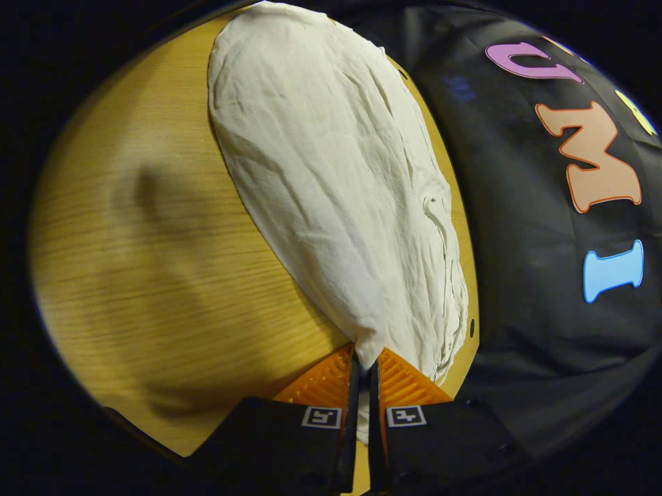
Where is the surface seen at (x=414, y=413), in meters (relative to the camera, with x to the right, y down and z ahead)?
(0.027, 0.068, 0.054)

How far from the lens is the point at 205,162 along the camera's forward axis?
0.271 ft

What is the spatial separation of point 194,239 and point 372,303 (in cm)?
10.0

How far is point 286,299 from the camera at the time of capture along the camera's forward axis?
0.107 metres

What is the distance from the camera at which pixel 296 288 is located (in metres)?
0.113

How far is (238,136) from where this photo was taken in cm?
8.7

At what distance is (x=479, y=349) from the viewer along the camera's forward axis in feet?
1.929

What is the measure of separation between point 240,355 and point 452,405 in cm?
9.1

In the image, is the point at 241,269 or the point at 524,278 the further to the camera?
the point at 524,278

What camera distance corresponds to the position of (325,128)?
0.138 m

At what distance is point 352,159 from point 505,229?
60.2 cm

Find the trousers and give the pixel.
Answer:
(334,172)

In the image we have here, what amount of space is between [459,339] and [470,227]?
450 millimetres

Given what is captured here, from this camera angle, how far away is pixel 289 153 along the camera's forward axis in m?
0.103

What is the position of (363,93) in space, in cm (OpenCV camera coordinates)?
(2.6, -18.2, 17.4)

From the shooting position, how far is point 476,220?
1.889 feet

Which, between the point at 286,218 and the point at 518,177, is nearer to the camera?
the point at 286,218

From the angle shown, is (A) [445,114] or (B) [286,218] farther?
(A) [445,114]
